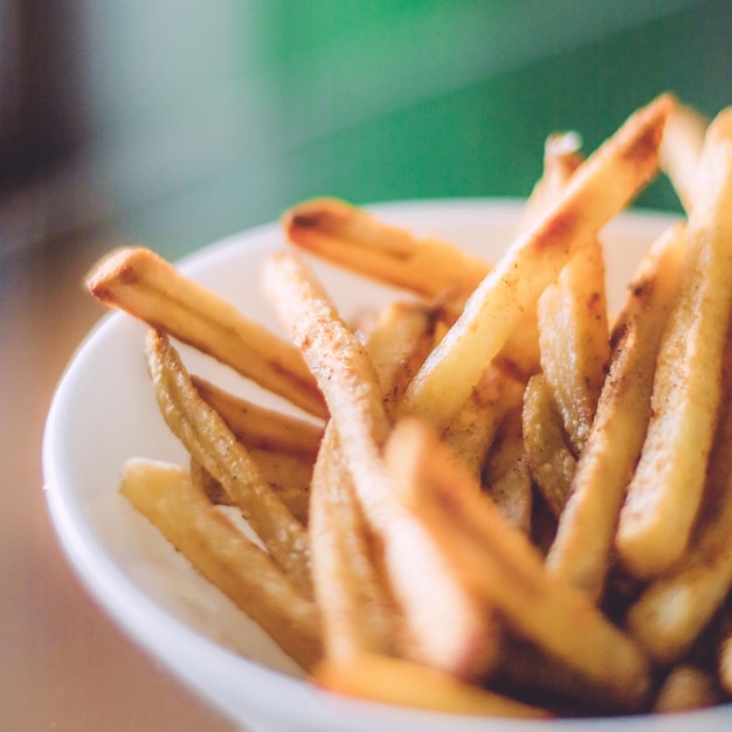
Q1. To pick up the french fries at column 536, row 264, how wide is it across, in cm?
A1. Around 1.0 cm

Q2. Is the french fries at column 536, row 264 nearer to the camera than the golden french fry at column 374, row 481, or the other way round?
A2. The golden french fry

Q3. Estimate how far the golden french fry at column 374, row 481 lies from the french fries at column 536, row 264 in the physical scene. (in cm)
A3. Around 5.9 cm

